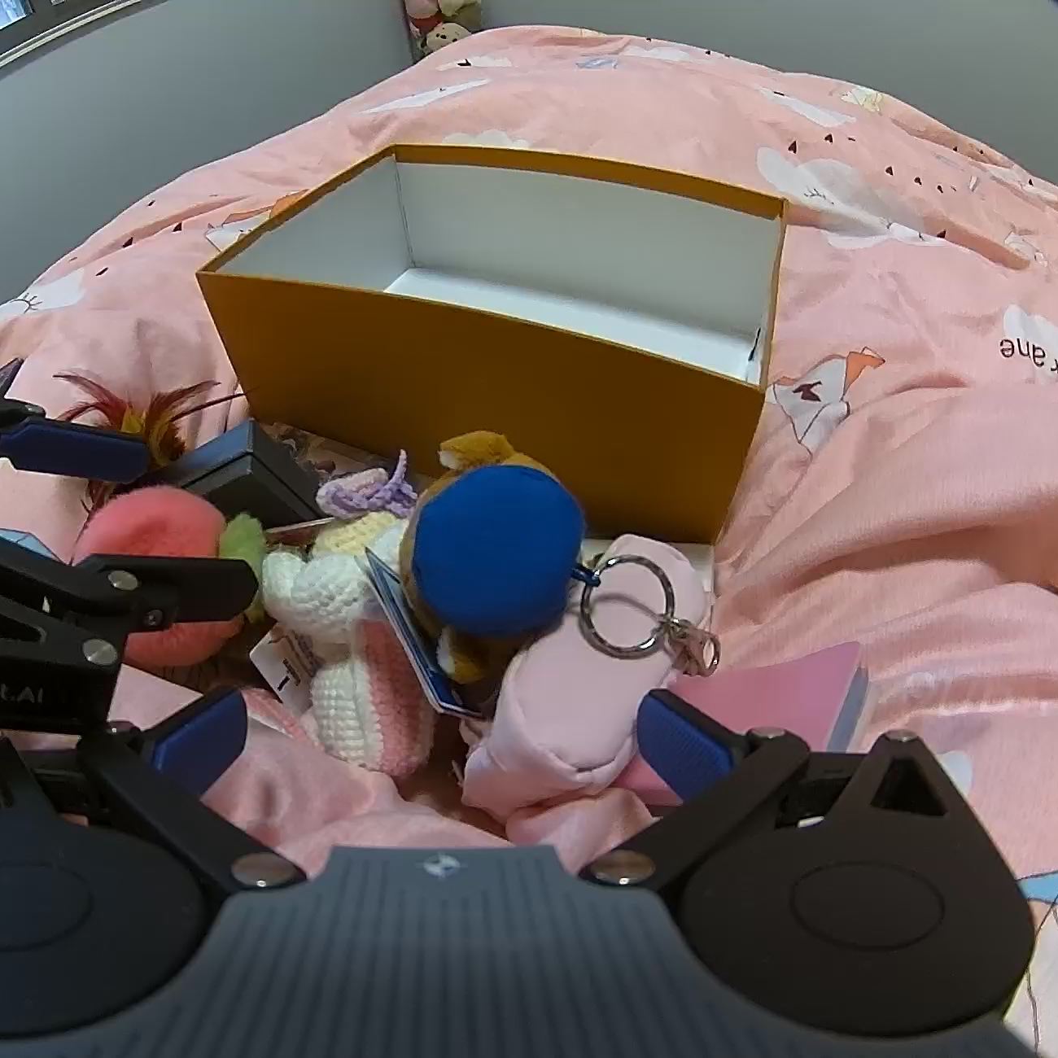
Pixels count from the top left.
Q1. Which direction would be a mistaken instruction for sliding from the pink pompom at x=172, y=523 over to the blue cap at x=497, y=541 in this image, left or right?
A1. Left

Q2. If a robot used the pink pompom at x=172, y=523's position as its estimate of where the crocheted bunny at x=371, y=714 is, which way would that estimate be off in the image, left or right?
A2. Left

